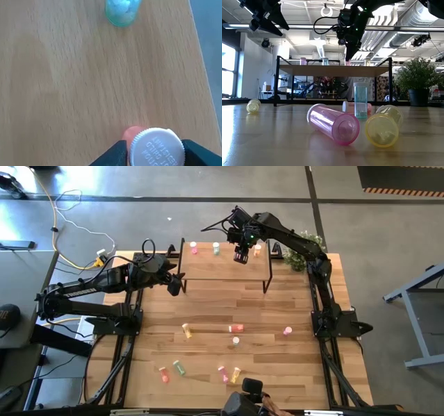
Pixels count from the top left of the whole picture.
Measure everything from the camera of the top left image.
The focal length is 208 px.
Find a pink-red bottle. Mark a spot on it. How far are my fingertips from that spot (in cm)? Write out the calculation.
Where the fingertips would meet: pixel (158, 148), depth ≈ 10.9 cm
Pink-red bottle: pixel (154, 154), depth ≈ 9.4 cm
Forward = object depth - fingertip depth = 9.4 - 10.9 = -1.5 cm
Right of the fingertips ≈ -0.3 cm
Down from the fingertips ≈ 0.0 cm
Distance = √(forward² + right² + down²) = √((-1.5)² + (-0.3)² + 0.0²) = 1.5 cm
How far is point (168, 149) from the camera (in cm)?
9.5
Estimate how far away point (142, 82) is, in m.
0.163
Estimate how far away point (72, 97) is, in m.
0.152
